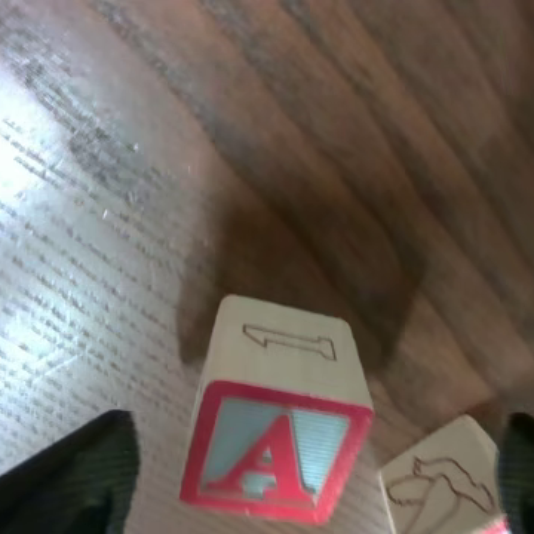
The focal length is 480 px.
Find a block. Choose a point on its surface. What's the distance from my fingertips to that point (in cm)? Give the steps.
Where the fingertips would meet: pixel (309, 437), depth: about 9.5 cm
Block: pixel (282, 420), depth: about 8.2 cm
Forward = object depth - fingertip depth = 8.2 - 9.5 = -1.3 cm
Right of the fingertips: about -0.4 cm
Down from the fingertips: about -0.7 cm
Distance = sqrt(forward^2 + right^2 + down^2) = sqrt((-1.3)^2 + (-0.4)^2 + (-0.7)^2) = 1.5 cm
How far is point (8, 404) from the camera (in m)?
0.112
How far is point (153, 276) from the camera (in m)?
0.102
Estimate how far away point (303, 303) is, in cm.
10.8
